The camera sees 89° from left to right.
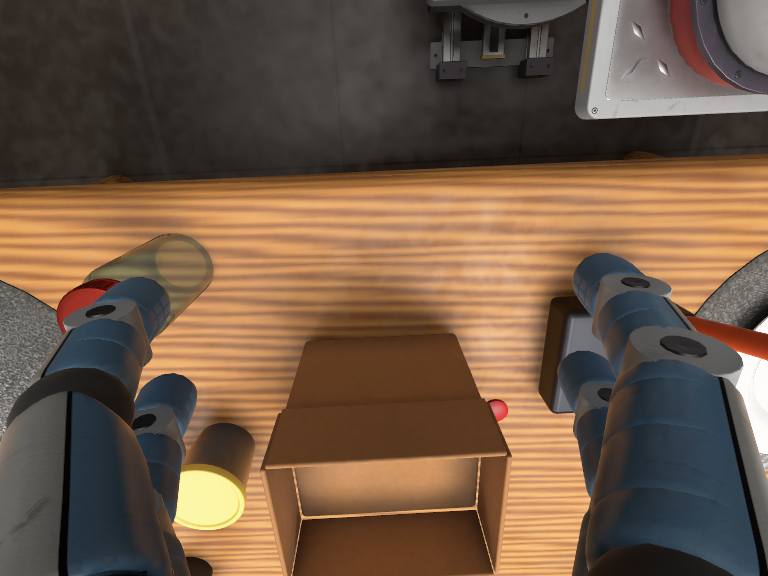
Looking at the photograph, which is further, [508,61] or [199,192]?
[508,61]

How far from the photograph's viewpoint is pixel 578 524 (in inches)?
22.42

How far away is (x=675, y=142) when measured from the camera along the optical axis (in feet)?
3.621

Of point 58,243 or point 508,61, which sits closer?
point 58,243

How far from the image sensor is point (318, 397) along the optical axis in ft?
1.116

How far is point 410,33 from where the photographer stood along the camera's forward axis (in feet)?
3.218

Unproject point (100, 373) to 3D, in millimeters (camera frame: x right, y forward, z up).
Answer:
(-55, 76, -17)

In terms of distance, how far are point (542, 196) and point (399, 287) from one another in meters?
0.169

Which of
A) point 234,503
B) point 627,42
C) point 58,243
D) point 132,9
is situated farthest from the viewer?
point 132,9

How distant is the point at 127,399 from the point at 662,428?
93 mm

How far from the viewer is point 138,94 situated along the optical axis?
1.015m

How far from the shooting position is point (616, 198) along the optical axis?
38.4 cm

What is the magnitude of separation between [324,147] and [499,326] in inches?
32.69

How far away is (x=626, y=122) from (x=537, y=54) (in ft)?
1.086

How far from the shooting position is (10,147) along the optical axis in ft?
3.458

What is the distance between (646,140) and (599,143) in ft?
0.440

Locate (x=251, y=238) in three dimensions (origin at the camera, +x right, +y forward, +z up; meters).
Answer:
(-0.133, 0.388, 0.050)

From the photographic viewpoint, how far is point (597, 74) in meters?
0.330

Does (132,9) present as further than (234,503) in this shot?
Yes

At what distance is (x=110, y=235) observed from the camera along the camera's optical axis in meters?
0.383

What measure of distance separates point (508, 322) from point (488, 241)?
0.100 m

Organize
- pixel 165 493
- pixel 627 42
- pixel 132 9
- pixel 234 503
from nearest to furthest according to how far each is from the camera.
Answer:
pixel 165 493
pixel 627 42
pixel 234 503
pixel 132 9

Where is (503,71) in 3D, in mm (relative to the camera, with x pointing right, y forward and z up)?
(315, 1021, 570)
